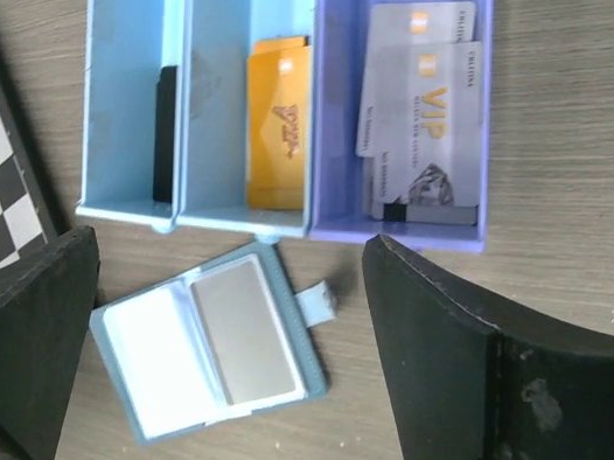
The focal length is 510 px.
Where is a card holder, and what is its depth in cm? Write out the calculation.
Location: (197, 377)
Opposite edges: (177, 276), (236, 417)
Apparent size = sqrt((236 - 177)**2 + (417 - 276)**2) = 153 px
Real size ~ 10.1 cm
Distance = focal length * real size / apparent size = 510 * 10.1 / 153 = 33.7 cm
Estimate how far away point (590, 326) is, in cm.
24.9
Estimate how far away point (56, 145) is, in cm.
42.3
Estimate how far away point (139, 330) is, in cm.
35.8
